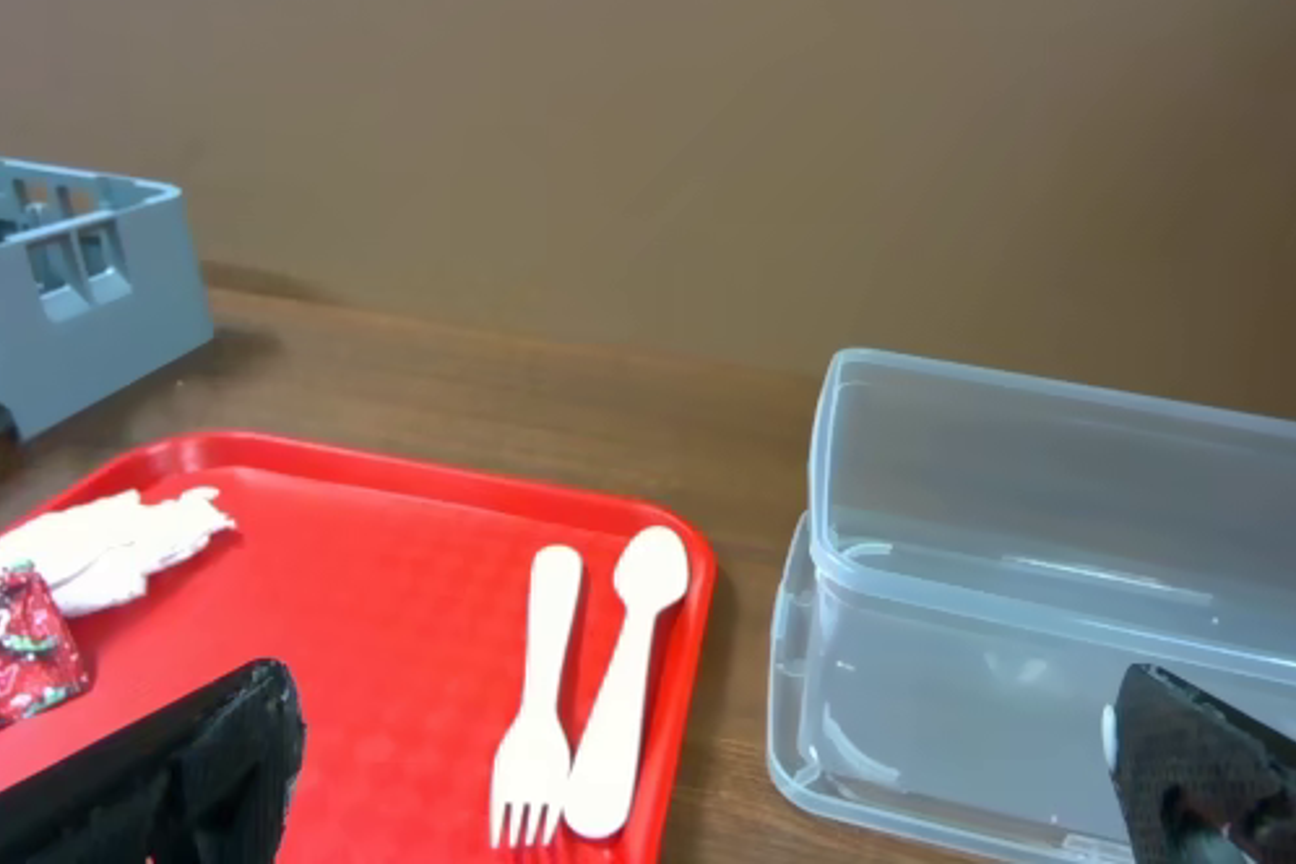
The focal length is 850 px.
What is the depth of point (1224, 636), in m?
0.399
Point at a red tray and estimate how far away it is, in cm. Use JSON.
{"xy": [363, 581], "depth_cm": 37.2}
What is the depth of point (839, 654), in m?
0.269
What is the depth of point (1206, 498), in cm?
39.6
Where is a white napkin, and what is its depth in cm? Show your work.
Location: (102, 542)
Edge pixels: (95, 500), (123, 603)
Size in the image = sqrt((123 - 95)^2 + (603 - 500)^2) = 107 px
Actual size: about 4.5 cm
Distance from the camera = focal length * actual size / size in the image = 850 * 4.5 / 107 = 35.7 cm
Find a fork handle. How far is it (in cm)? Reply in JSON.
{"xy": [553, 579], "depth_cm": 37.3}
